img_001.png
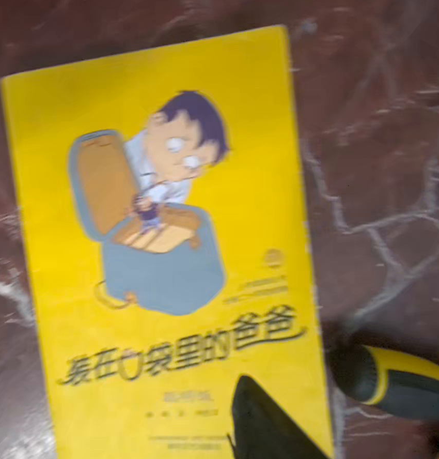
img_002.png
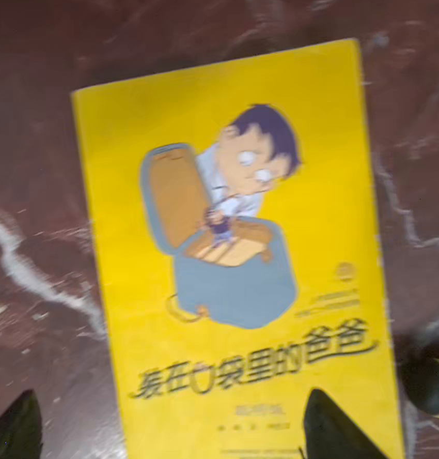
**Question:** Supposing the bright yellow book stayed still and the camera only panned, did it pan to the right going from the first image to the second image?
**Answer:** no

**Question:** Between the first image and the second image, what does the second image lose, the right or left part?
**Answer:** right

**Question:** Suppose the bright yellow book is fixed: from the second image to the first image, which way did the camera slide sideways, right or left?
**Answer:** right

